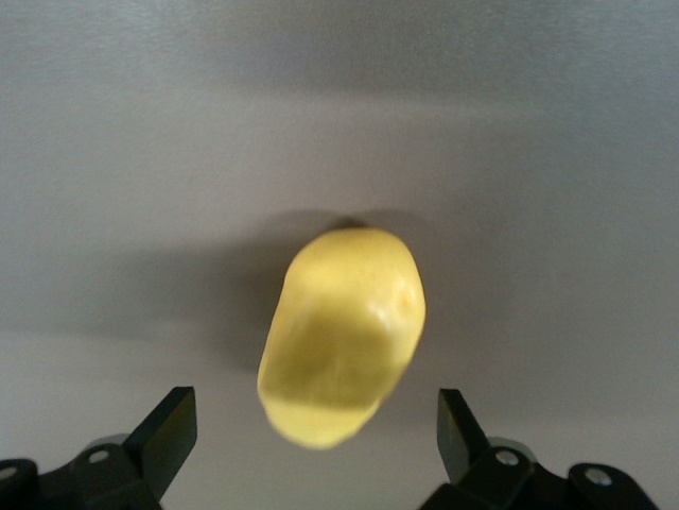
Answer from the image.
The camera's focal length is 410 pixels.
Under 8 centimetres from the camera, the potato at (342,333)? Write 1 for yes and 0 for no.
0

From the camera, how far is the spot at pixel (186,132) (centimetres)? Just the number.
14.0

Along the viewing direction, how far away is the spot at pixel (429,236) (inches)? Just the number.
6.5

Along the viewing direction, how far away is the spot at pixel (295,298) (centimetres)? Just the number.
14.4

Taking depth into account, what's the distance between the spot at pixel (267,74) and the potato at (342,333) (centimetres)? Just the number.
8.8

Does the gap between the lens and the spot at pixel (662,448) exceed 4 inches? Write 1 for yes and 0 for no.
1

